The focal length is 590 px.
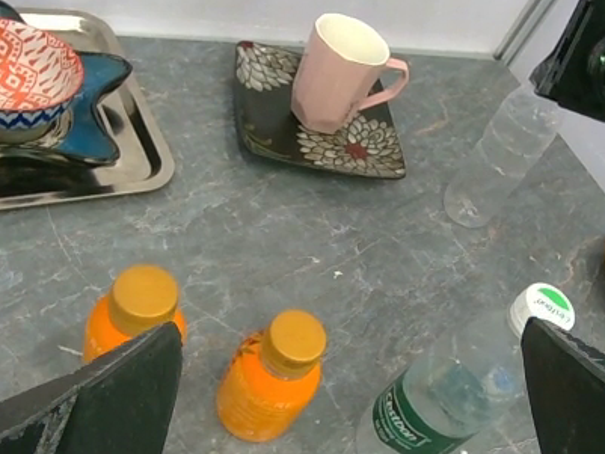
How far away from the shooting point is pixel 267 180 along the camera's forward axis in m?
0.628

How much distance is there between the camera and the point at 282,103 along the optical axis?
0.699 m

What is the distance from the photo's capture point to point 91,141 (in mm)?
540

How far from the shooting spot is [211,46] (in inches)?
29.19

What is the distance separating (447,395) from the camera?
0.359 meters

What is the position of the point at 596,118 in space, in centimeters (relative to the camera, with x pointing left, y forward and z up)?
(-24.6, 47.8, 9.2)

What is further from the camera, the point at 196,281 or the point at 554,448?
the point at 196,281

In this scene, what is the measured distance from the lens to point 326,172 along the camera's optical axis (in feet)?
2.183

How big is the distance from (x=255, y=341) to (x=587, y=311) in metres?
0.454

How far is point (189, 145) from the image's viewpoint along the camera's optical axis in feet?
2.042

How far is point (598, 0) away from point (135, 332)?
418 mm

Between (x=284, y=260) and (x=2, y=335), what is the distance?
241 millimetres

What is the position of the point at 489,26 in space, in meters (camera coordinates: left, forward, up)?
(-0.310, 0.970, 0.332)

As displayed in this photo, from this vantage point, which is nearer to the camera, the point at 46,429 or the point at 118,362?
the point at 46,429

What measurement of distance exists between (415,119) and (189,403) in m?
0.498

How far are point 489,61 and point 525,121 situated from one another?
0.438m

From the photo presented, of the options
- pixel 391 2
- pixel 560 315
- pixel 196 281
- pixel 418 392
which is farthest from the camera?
pixel 391 2

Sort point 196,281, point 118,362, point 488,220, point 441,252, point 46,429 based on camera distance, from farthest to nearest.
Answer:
point 488,220
point 441,252
point 196,281
point 118,362
point 46,429

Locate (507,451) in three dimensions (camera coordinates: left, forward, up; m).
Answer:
(-0.187, 0.511, -0.205)

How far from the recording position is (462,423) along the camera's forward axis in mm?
367

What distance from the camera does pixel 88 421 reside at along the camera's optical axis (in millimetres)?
99

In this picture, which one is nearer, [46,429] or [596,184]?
[46,429]

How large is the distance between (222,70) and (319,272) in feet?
0.959
